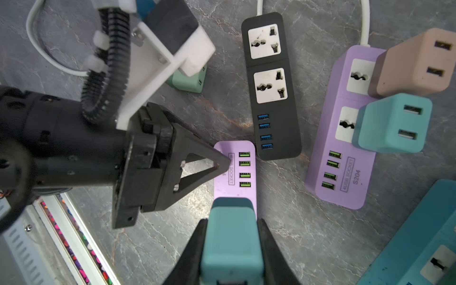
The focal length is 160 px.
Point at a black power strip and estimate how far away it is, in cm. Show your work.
Location: (277, 135)
Opposite edges: (261, 15), (280, 158)
Apparent size = sqrt((280 - 261)^2 + (158 - 15)^2) = 144 px
Actual size ≈ 15.8 cm
Depth = focal length * actual size / apparent size = 160 * 15.8 / 144 = 17.6 cm
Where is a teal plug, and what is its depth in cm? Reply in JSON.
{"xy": [393, 120], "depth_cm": 12.2}
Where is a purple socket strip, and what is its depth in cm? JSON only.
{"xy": [347, 192], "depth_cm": 16.4}
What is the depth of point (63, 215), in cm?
24.8
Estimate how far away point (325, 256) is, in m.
0.192
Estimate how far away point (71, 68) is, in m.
0.262
